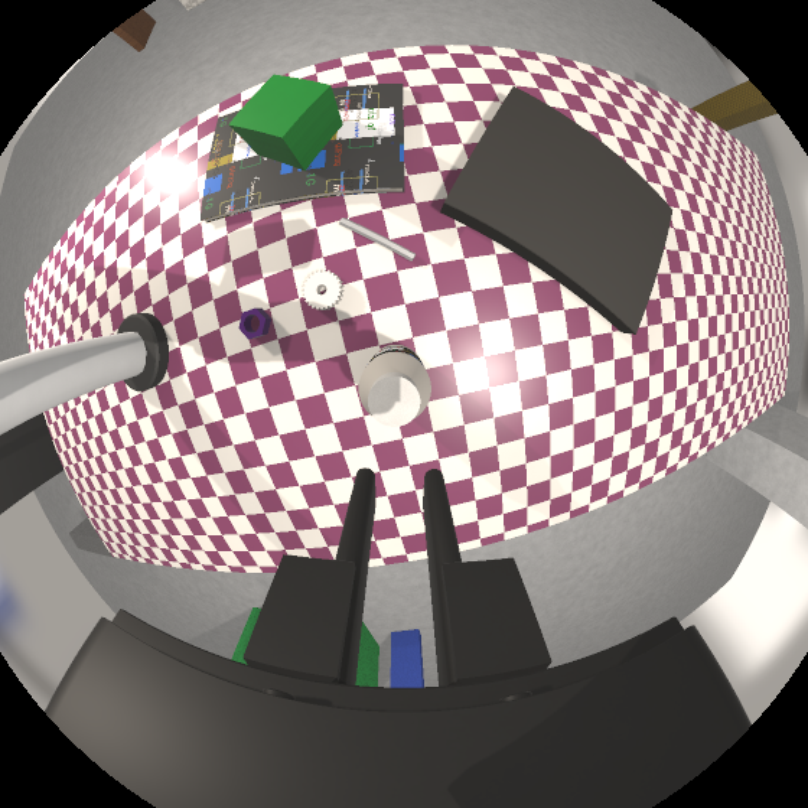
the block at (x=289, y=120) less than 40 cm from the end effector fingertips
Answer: Yep.
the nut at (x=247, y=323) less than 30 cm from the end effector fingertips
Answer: Yep.
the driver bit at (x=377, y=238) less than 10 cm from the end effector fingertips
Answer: Nope.
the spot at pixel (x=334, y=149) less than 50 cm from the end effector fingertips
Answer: Yep.
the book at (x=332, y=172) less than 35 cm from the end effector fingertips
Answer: Yep.
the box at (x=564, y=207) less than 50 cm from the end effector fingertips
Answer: Yep.
